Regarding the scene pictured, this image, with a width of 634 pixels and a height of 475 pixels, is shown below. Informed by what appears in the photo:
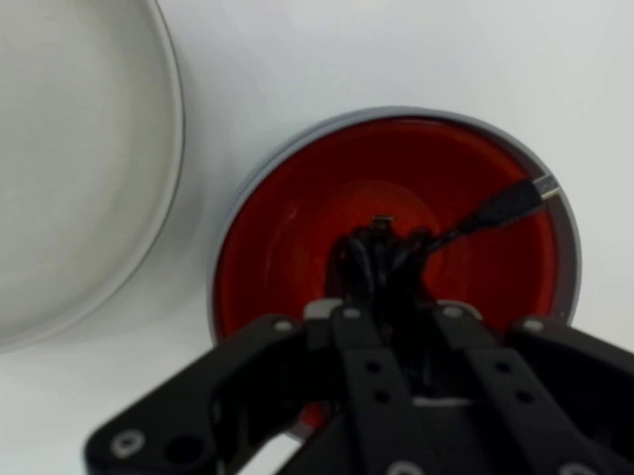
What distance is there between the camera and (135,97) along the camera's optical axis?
0.756 feet

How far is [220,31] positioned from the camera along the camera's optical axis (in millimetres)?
246

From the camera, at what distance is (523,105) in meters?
0.288

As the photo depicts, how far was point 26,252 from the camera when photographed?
24.2cm

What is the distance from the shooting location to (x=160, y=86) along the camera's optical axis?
0.706 ft

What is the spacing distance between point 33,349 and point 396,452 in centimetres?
27.1

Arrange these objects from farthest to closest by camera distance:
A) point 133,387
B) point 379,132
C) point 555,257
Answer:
point 133,387
point 555,257
point 379,132

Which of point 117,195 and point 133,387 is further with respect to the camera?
point 133,387

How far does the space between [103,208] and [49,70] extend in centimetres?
7.0

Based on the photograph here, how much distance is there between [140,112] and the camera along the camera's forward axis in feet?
0.759

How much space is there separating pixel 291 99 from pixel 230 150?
0.143 feet

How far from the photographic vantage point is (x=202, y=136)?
0.851 ft

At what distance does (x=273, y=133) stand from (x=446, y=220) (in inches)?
4.14

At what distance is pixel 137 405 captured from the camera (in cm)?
9.1

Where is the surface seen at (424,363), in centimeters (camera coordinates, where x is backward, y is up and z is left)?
(-13.6, -3.5, -3.0)

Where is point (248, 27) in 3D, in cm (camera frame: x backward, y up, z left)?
(-24.8, 10.8, 3.5)

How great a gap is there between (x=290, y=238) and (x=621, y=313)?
0.248m

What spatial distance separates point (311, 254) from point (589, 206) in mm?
187

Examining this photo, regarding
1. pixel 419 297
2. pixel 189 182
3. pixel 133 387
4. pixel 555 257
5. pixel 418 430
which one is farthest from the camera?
pixel 133 387

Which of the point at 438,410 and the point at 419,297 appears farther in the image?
the point at 419,297

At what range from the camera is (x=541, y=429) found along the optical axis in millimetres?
81

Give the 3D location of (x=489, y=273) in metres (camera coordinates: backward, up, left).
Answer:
(-0.261, -0.019, -0.090)

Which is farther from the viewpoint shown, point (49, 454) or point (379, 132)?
point (49, 454)
